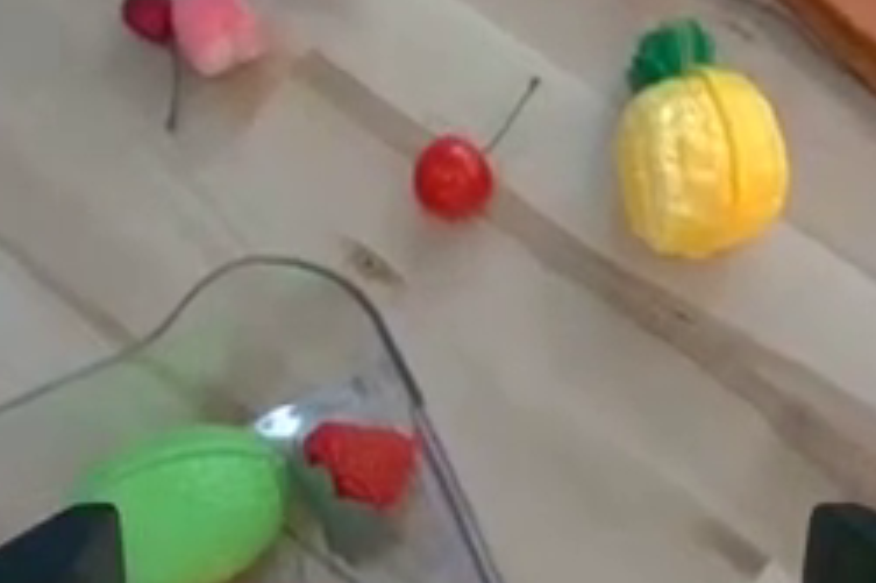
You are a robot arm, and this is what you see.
**What's the minimum gripper opening that fits around the yellow toy pineapple?
A) 13 mm B) 25 mm C) 47 mm**
C) 47 mm

**From this vantage point, how far off is the small strawberry seen at <368, 452>?
A) 639 mm B) 341 mm**
B) 341 mm

